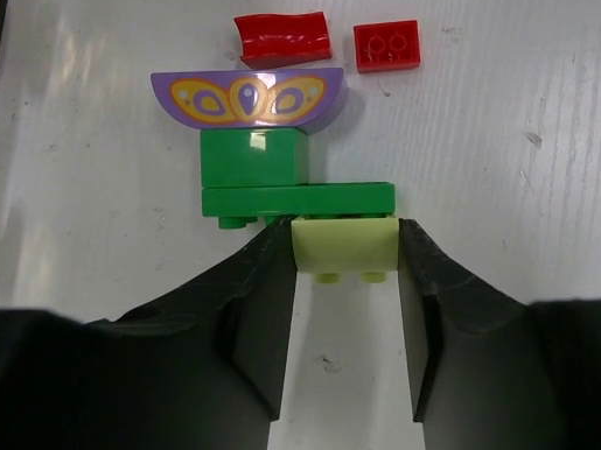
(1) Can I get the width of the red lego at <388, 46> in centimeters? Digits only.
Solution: 2.3
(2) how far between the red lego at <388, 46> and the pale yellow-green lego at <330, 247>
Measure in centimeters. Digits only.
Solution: 8.1
